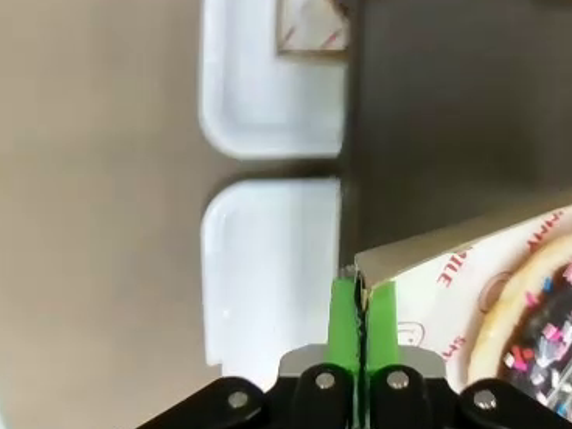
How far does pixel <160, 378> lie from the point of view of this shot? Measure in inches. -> 22.6 in
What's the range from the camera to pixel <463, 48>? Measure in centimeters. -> 31.3 cm
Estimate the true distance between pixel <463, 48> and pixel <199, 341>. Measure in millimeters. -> 395 mm
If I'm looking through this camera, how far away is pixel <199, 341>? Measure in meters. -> 0.570 m
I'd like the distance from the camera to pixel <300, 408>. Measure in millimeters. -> 104 mm
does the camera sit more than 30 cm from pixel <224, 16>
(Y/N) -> Y
